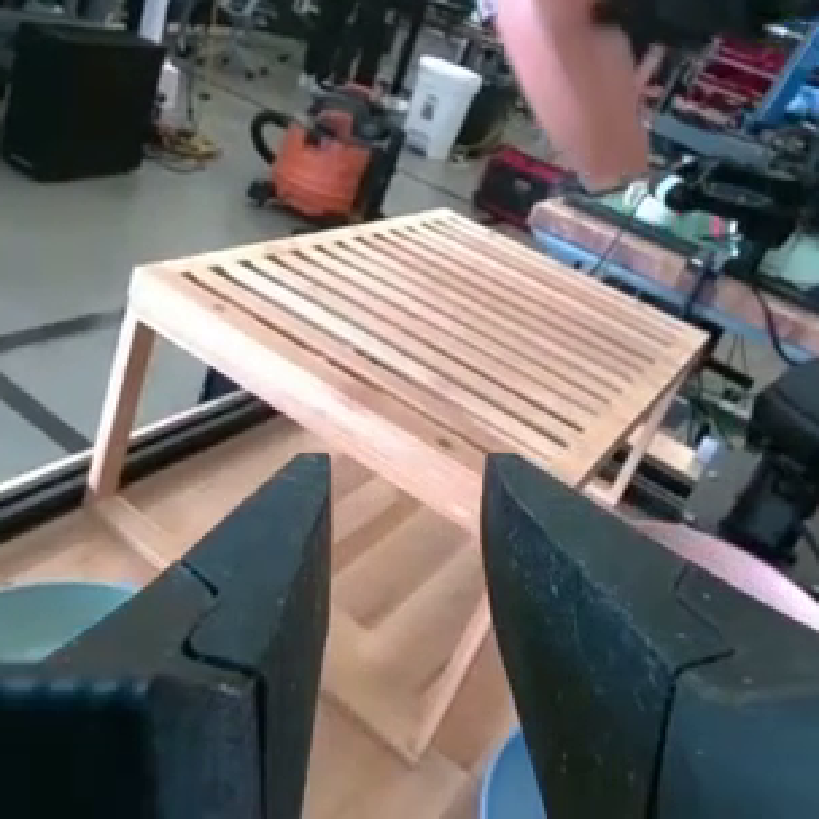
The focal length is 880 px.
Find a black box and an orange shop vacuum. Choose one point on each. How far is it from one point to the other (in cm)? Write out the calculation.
Black box: pixel (82, 95), depth ≈ 338.9 cm
Orange shop vacuum: pixel (335, 160), depth ≈ 362.5 cm
Difference in the image plane ≈ 100.7 cm
Depth difference = 362.5 - 338.9 = 23.6 cm
Total distance = √(difference in the image plane² + depth difference²) = √(100.7² + 23.6²) = 103.4 cm
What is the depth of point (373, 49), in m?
5.111
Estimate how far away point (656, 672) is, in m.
0.061
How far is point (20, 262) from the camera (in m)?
2.802
